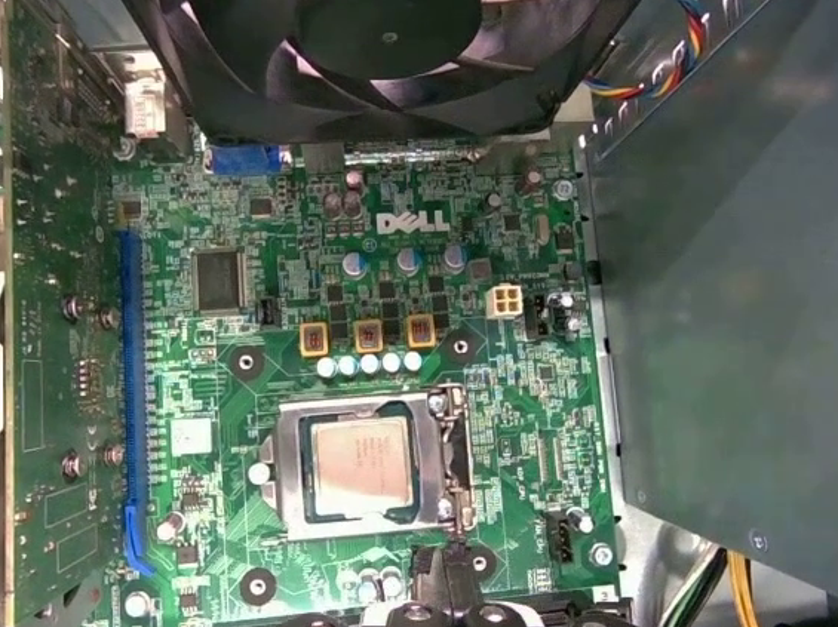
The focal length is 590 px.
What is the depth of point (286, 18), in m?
0.122
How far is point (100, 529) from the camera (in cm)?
16.4
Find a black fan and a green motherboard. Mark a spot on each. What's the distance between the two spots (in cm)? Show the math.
Black fan: pixel (306, 31), depth ≈ 11.4 cm
Green motherboard: pixel (355, 317), depth ≈ 20.7 cm
Gap across the image ≈ 5.5 cm
Depth gap = 20.7 - 11.4 = 9.3 cm
Distance = √(gap across the image² + depth gap²) = √(5.5² + 9.3²) = 10.8 cm
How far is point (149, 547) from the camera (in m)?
0.193
